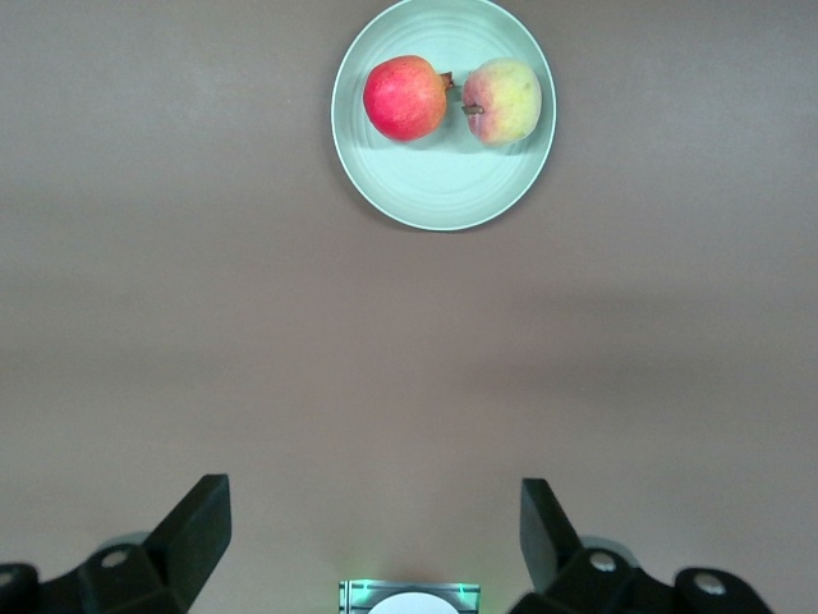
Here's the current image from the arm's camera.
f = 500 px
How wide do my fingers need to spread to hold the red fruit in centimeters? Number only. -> 7.6
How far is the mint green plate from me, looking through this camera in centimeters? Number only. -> 52.9
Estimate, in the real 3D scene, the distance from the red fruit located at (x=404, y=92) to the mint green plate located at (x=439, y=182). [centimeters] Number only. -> 11.0
